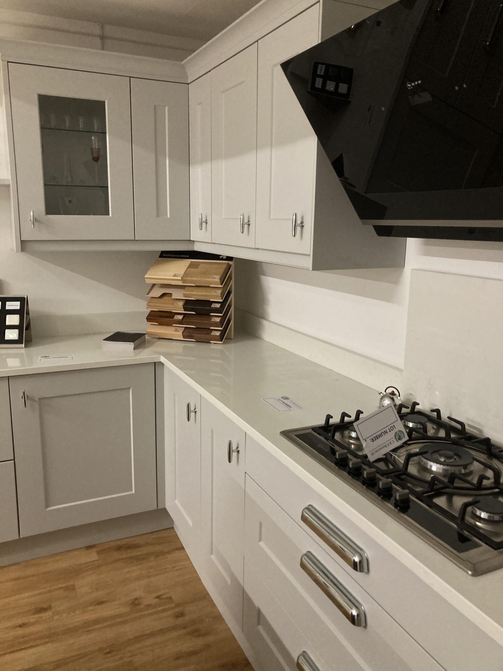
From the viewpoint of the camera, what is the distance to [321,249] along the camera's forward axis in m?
1.62

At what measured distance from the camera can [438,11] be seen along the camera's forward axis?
103 centimetres

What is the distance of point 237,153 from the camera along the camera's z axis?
6.64ft

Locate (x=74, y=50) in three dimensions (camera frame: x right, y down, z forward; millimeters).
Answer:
(-728, -1172, 2215)

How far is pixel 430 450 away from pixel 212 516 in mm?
944

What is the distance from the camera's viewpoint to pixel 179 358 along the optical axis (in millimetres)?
2270

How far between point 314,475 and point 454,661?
441mm

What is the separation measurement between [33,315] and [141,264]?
607mm

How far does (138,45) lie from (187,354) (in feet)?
5.02

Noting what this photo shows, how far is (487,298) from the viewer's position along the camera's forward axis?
1.38 meters

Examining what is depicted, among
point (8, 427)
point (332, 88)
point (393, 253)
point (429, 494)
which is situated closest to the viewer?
point (429, 494)

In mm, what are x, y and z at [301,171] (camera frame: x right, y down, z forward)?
(151, -493, 1616)

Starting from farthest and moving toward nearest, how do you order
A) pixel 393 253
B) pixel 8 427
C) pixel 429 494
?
pixel 8 427 > pixel 393 253 > pixel 429 494

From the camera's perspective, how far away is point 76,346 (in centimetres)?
247

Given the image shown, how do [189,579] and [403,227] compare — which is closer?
[403,227]

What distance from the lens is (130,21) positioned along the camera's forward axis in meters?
2.46

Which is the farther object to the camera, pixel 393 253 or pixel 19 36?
pixel 19 36

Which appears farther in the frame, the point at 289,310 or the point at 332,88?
the point at 289,310

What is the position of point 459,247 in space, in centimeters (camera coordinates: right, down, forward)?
(57, -24, 148)

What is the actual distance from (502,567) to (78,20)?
2.70 m

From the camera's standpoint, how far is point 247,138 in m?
1.93

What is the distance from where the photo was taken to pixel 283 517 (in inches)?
54.3

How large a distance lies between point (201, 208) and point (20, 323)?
0.96 m
